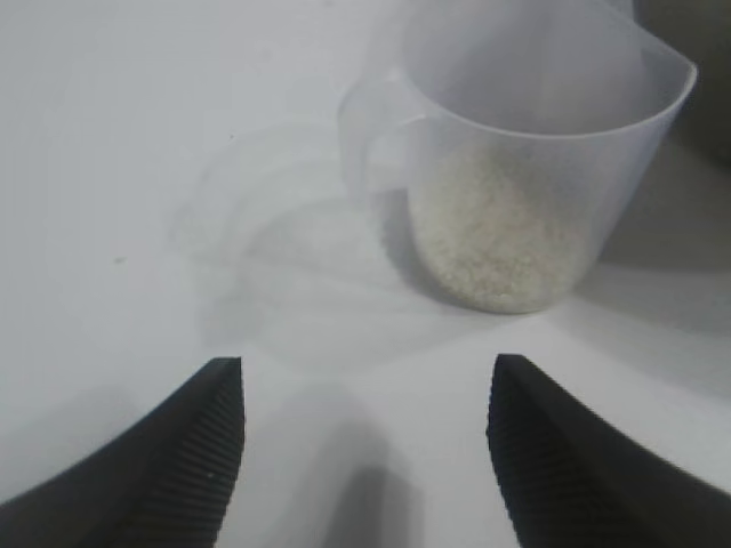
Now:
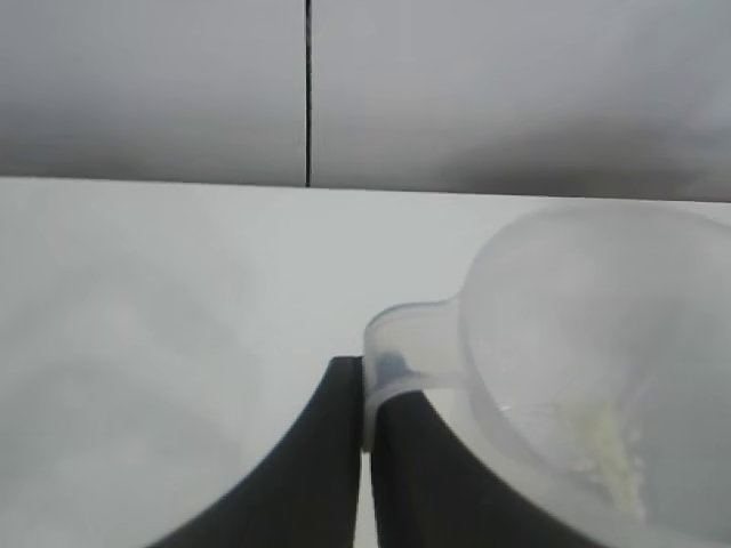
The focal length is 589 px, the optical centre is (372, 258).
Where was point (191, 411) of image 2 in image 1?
[11, 153]
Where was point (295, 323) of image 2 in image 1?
[120, 57]
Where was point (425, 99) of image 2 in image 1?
out of view
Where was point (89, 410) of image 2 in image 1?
out of view
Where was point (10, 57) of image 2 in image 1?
out of view
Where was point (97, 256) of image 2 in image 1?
out of view
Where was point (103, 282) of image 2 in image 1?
out of view
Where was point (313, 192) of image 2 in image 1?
out of view
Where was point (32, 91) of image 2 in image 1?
out of view
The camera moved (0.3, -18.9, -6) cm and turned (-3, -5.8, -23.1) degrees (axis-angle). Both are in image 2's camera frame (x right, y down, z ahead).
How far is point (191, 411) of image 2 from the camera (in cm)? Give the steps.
Same point in image 1: (11, 153)
Lens distortion: small
With the camera's turn undone = (11, 153) rotated by (3, 5.8, 23.1) degrees = (154, 10)
Disparity in y = 10 − 411 = -401 px
Pixels from centre = 10 − 258 = -248 px
Depth = (focal length × move down − pixels from centre × move ahead) / disparity = (589 × (-18.9) − (-248) × (-6)) / (-401) = (-11132.1 − 1488) / (-401) = -12620.1 / (-401) = 31.5 cm
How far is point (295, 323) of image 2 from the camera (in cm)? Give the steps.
Same point in image 1: (120, 57)
Lens distortion: small
With the camera's turn undone = (120, 57) rotated by (3, 5.8, 23.1) degrees = (284, -42)
Disparity in y = -42 − 323 = -365 px
Pixels from centre = -42 − 258 = -300 px
Depth = (focal length × move down − pixels from centre × move ahead) / disparity = (589 × (-18.9) − (-300) × (-6)) / (-365) = (-11132.1 − 1800) / (-365) = -12932.1 / (-365) = 35.4 cm
